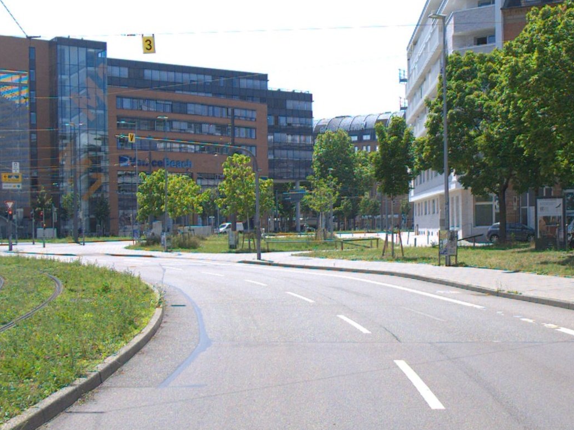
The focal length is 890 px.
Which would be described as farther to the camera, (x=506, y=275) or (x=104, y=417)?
(x=506, y=275)

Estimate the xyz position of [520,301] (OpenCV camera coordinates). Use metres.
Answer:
(5.35, 1.89, 20.14)

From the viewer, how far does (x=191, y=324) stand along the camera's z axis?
576 inches

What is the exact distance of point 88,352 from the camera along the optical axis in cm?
995

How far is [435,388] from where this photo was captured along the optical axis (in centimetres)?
872

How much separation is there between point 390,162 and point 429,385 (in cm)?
3109

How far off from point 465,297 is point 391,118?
19.6 meters

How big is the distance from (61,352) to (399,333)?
5453 mm

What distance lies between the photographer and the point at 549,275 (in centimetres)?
2542

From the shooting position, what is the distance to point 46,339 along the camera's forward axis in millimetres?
11085

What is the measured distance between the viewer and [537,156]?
35.1 m

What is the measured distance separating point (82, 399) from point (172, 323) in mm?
6968

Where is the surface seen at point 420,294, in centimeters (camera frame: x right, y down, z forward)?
(336, 191, 2231)

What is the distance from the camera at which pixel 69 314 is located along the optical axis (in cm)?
1384

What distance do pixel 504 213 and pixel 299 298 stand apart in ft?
155

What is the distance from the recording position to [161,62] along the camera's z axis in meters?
21.8

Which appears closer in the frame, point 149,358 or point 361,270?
point 149,358

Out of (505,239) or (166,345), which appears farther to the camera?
(505,239)

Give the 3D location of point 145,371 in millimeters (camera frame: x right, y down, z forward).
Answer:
(-1512, 1602, 9633)

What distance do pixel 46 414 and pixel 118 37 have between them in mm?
15443

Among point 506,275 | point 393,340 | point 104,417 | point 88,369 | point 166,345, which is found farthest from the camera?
point 506,275

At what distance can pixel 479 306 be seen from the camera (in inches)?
739

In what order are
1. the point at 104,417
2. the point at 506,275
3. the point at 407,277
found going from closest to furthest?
the point at 104,417 → the point at 506,275 → the point at 407,277
